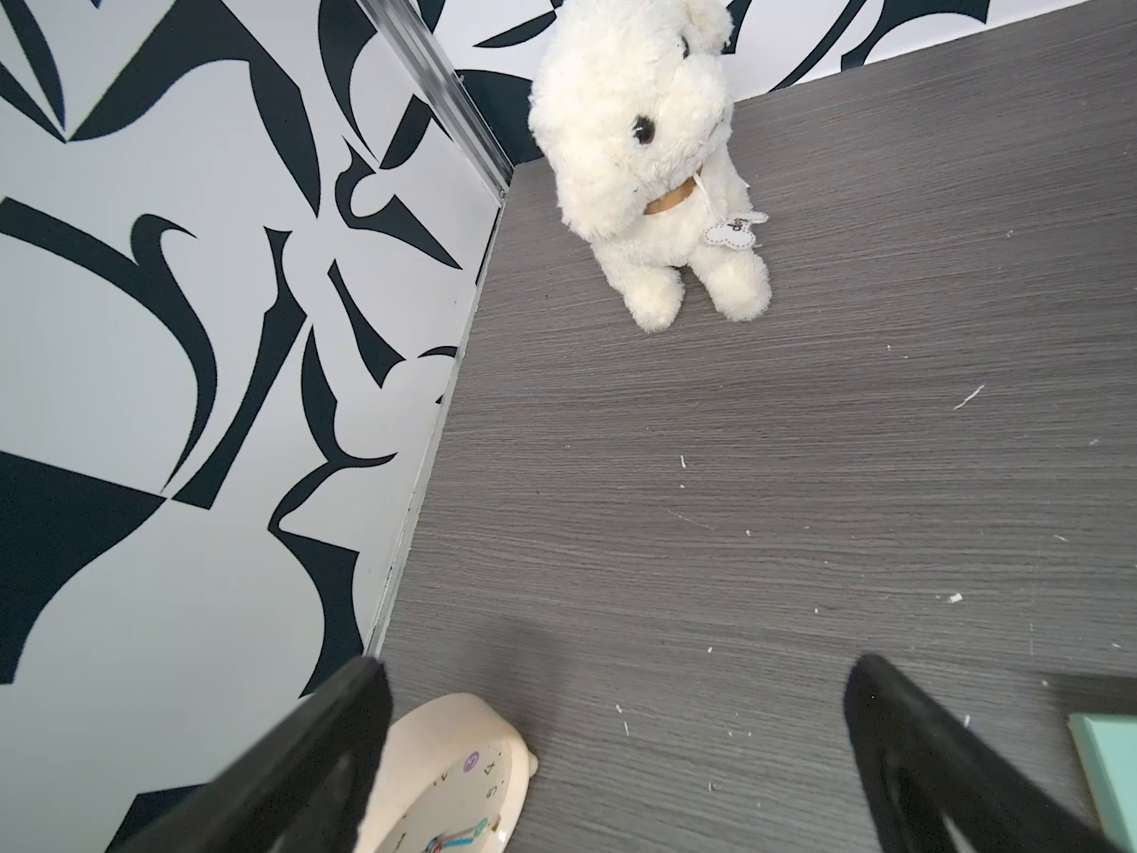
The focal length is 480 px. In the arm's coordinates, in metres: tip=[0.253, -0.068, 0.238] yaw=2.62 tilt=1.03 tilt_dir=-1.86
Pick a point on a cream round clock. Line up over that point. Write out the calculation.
Cream round clock: at (443, 774)
Where the gripper would land: (746, 699)
Gap right in the picture ≈ -0.141 m
Gap up in the picture ≈ -0.031 m
Picture right, in the arm's axes = (cos(yaw), sin(yaw)) = (cos(2.62), sin(2.62)) = (-0.867, 0.498)
Picture up, in the arm's axes = (-sin(yaw), cos(yaw)) = (-0.498, -0.867)
Move = gap right × picture right + gap up × picture up = -0.141 × (-0.867, 0.498) + (-0.031) × (-0.498, -0.867) = (0.138, -0.043) m
New position = tip + move = (0.253, -0.068) + (0.138, -0.043) = (0.391, -0.111) m
Length of the move = √(0.138² + (-0.043)²) = 0.145 m
Lined up before the move (within 0.02 m)? 0.145 ≥ 0.02, so no
